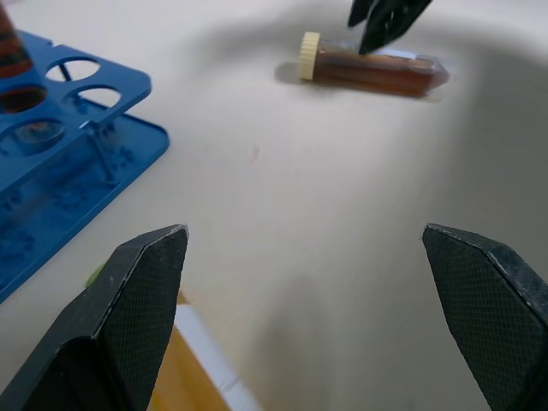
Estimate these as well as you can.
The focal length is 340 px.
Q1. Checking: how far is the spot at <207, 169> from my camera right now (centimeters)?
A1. The depth is 19.8 centimeters.

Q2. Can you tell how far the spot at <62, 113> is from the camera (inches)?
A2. 6.4 inches from the camera.

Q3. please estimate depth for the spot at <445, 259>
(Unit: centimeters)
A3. Roughly 8.8 centimeters from the viewpoint.

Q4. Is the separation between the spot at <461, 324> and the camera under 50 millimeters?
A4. no

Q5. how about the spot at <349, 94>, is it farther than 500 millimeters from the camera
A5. no

